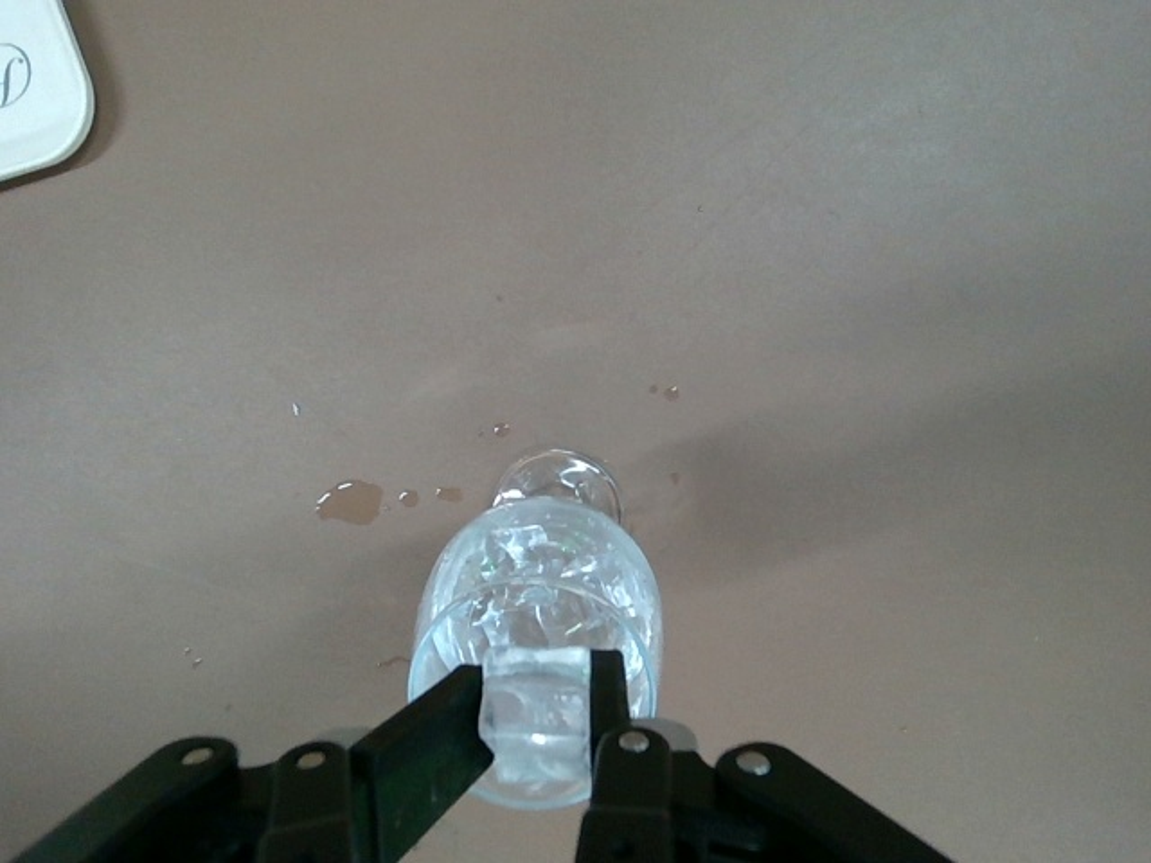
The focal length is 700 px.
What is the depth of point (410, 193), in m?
0.353
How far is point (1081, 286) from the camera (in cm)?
35.7
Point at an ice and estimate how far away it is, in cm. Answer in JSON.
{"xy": [533, 711], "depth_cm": 14.2}
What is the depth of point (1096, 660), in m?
0.383
